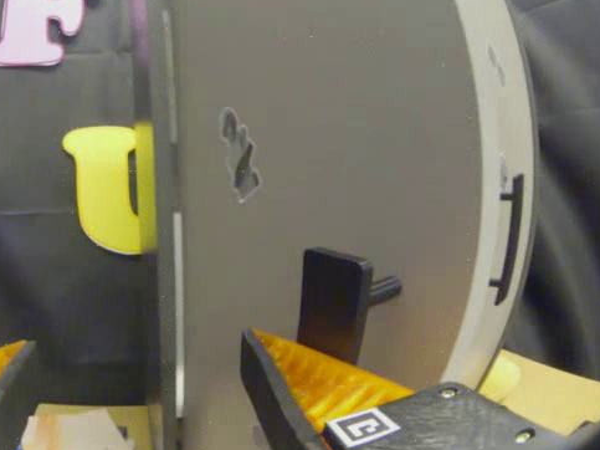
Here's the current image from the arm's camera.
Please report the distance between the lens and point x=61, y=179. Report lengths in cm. Approx. 67.6 cm
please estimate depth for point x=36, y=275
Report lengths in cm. Approx. 65.9 cm
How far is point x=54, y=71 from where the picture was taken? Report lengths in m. Approx. 0.637 m
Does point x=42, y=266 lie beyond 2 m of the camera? No
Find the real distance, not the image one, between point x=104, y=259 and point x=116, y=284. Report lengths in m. Approx. 0.067 m
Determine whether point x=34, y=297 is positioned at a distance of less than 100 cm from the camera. Yes
